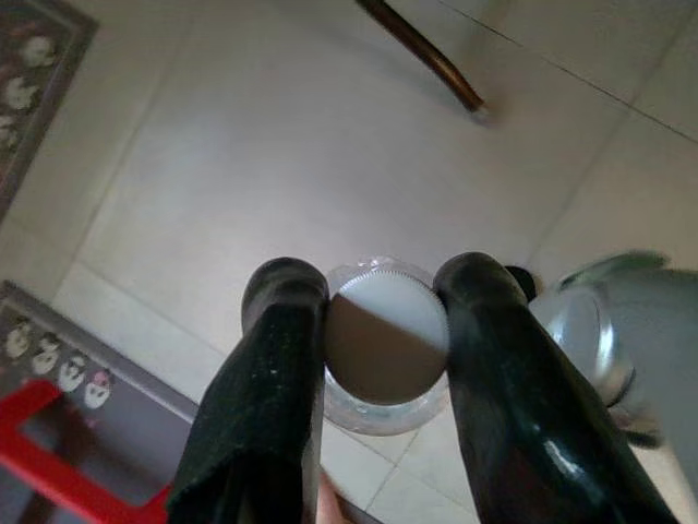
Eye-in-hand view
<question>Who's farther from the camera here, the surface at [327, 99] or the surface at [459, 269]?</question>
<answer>The surface at [327, 99].</answer>
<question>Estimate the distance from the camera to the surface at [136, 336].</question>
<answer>Approximately 27.3 inches.</answer>
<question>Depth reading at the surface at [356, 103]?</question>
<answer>Approximately 24.2 inches.</answer>
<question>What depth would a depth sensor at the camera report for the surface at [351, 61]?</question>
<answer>Approximately 24.1 inches.</answer>
